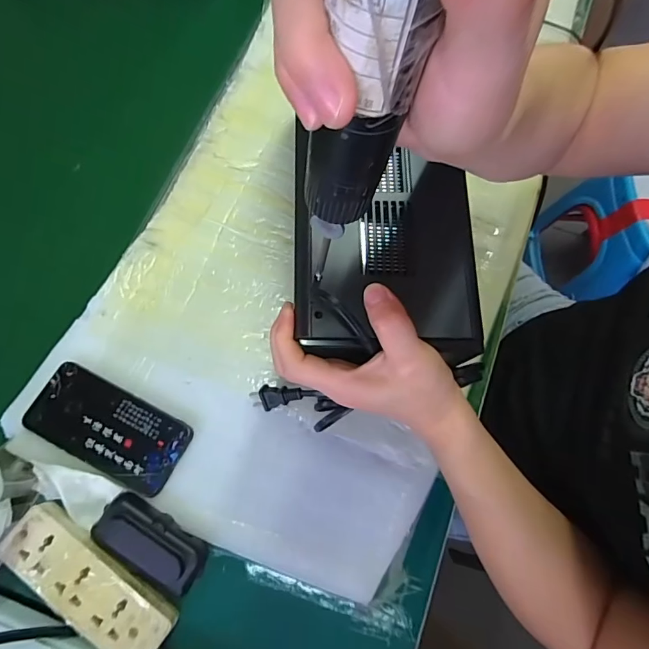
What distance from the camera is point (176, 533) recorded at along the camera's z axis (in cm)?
41.1

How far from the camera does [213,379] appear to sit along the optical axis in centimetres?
45.7

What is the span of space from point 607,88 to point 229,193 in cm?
38.6

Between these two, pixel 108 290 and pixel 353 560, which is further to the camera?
pixel 108 290

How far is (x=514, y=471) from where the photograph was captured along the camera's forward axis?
34.7 centimetres

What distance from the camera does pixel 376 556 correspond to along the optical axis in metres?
0.425

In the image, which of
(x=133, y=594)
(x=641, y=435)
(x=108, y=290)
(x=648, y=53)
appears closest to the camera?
(x=641, y=435)

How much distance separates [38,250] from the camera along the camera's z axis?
709mm

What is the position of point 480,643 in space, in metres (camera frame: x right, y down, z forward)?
(0.265, 0.541, 0.734)

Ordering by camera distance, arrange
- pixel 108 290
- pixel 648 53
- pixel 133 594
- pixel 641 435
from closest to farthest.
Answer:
pixel 641 435, pixel 648 53, pixel 133 594, pixel 108 290

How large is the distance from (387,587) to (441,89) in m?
0.445

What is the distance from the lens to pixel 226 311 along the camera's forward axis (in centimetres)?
48.5

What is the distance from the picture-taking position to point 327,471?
0.452 m

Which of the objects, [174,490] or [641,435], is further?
[174,490]

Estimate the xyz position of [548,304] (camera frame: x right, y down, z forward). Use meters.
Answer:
(0.316, -0.028, 0.611)

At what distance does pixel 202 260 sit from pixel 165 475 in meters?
0.236

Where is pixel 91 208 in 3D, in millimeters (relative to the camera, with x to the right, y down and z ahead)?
(-387, -193, 719)

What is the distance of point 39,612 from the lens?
1.310 ft

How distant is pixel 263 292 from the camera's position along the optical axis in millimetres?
496

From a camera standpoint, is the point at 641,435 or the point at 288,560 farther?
the point at 288,560

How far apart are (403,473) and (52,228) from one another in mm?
667

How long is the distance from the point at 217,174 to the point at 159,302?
176mm

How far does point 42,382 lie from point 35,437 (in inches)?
2.14
